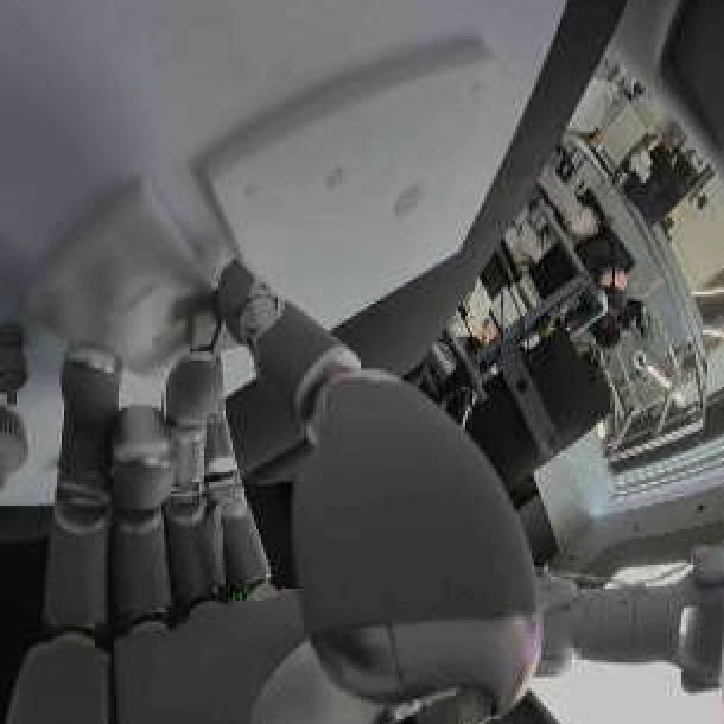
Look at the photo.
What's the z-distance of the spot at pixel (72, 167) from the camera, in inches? About 2.0 inches from the camera.
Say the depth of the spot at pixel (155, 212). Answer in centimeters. About 7.4 centimeters.
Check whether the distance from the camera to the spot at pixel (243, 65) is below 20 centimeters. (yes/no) Yes.
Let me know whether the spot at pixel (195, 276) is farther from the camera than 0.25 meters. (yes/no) No.
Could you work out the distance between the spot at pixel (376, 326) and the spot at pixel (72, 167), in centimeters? Around 26.7 centimeters, point to point.
